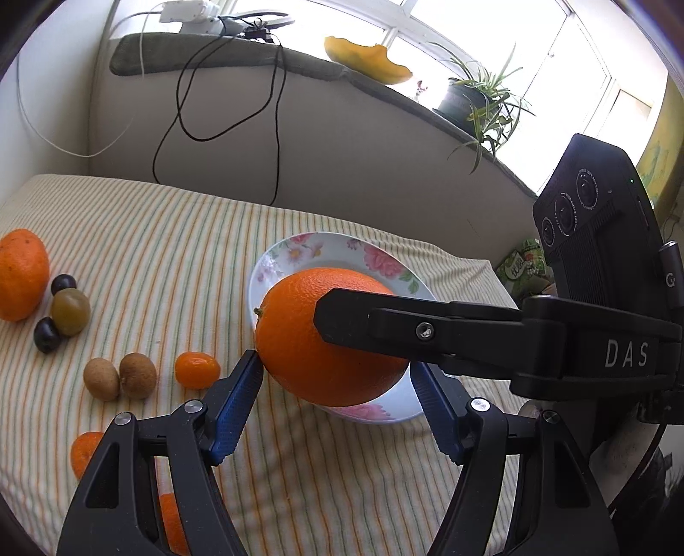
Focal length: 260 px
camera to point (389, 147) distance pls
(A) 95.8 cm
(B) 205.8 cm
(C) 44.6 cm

(C)

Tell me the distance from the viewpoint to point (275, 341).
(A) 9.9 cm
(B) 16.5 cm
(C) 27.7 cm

(A)

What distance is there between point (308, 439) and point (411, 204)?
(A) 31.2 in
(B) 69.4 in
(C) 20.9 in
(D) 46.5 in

(C)

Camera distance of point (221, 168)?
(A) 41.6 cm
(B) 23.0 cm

(A)

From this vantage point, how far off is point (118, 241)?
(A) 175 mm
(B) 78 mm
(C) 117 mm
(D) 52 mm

(A)

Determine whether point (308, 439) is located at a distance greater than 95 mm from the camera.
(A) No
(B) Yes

(B)

